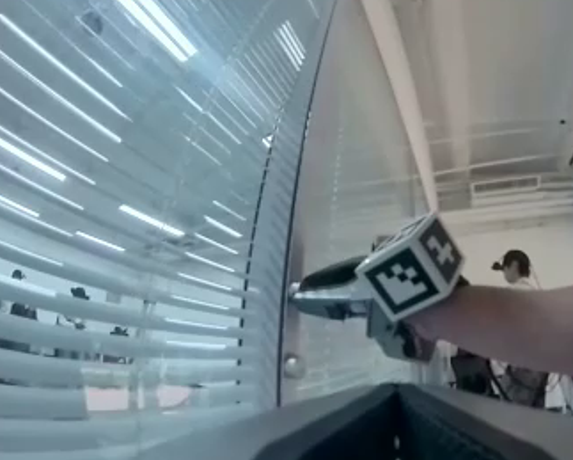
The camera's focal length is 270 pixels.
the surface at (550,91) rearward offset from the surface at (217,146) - 1.1 m.
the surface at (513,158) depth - 2.2 m.
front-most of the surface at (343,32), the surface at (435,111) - The surface at (343,32).
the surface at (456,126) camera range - 2.2 m.
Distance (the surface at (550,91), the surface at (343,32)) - 2.3 m.
